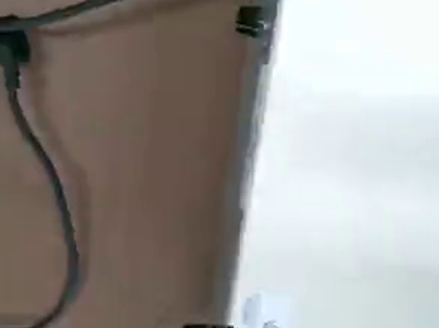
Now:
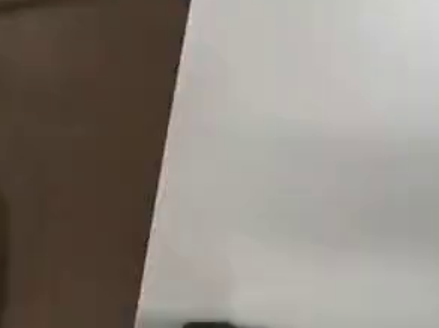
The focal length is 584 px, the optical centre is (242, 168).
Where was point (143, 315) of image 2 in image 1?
[247, 246]
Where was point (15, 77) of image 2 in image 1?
[93, 84]
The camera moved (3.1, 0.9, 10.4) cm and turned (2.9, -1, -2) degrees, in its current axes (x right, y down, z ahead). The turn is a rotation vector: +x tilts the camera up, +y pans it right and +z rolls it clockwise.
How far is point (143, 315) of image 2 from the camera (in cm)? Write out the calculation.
Match in image 1: (247, 246)
Lens distortion: small
Without the rotation = (247, 246) rotated by (-2.9, 1, 2) degrees = (254, 277)
Parallax in x = 254 - 143 = 111 px
Pixels from centre = 254 - 242 = 12 px
Depth = (focal length * move right - pixels from centre * move ahead) / parallax = (584 * 3.1 - 12 * 10.4) / 111 = (1810.4 - 124.8) / 111 = 1685.6 / 111 = 15.2 cm
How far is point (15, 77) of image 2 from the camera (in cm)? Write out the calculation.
Match in image 1: (93, 84)
Lens distortion: small
Without the rotation = (93, 84) rotated by (-2.9, 1, 2) degrees = (107, 109)
Parallax in x = 107 - 15 = 92 px
Pixels from centre = 107 - 242 = -135 px
Depth = (focal length * move right - pixels from centre * move ahead) / parallax = (584 * 3.1 - (-135) * 10.4) / 92 = (1810.4 - (-1404)) / 92 = 3214.4 / 92 = 34.9 cm
